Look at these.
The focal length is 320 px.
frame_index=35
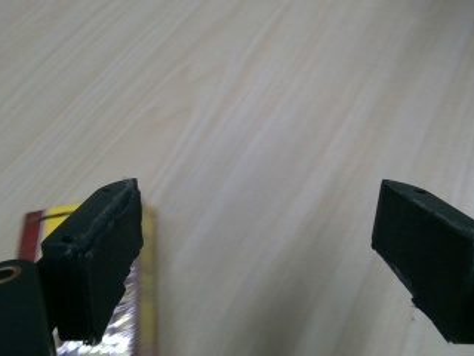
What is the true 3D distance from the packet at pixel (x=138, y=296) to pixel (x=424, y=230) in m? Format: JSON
{"answer_m": 0.124}
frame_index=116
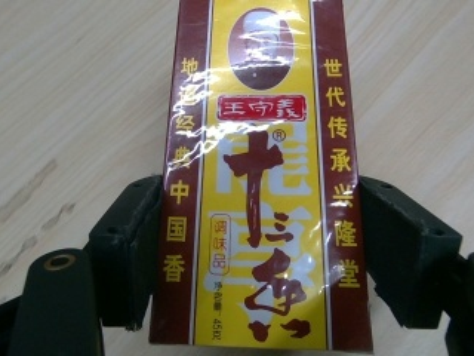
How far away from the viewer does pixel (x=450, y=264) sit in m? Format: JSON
{"answer_m": 0.067}
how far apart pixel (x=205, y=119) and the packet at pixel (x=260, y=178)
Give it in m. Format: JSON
{"answer_m": 0.023}
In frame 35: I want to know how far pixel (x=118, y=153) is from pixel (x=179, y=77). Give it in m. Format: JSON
{"answer_m": 0.067}
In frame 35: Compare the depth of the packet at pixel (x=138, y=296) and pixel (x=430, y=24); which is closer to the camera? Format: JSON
{"answer": "packet at pixel (x=138, y=296)"}
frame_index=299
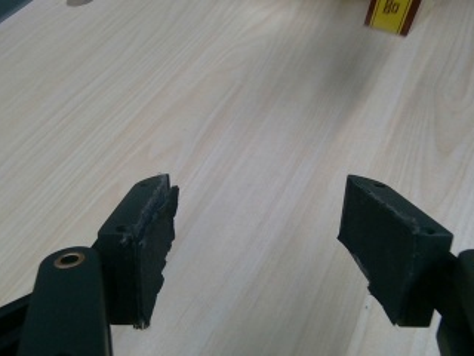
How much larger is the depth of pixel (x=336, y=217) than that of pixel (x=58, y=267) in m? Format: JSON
{"answer_m": 0.130}
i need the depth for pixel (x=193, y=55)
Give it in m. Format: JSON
{"answer_m": 0.306}
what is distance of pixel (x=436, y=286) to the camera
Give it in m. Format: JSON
{"answer_m": 0.072}
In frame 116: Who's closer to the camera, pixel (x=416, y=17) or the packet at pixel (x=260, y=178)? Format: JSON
{"answer": "packet at pixel (x=260, y=178)"}
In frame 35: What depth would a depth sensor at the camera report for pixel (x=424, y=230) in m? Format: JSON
{"answer_m": 0.078}
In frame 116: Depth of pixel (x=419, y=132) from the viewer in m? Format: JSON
{"answer_m": 0.143}
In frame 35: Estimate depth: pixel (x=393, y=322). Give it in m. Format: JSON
{"answer_m": 0.136}
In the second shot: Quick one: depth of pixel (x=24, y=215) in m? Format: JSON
{"answer_m": 0.158}
